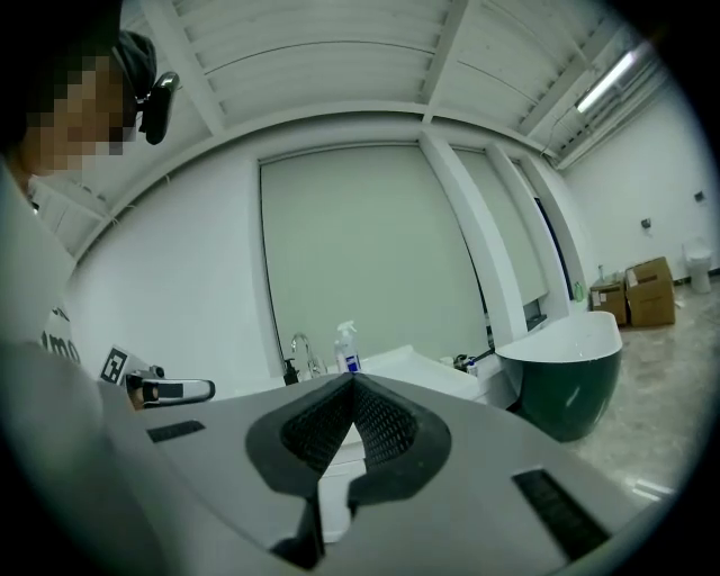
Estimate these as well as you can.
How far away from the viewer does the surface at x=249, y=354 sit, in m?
0.781m
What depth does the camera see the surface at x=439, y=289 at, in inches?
44.9in
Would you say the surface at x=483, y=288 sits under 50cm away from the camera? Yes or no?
no
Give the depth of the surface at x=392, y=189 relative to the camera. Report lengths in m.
1.226m
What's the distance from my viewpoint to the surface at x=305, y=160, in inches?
47.4in
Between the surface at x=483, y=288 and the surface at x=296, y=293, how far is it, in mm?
1369mm
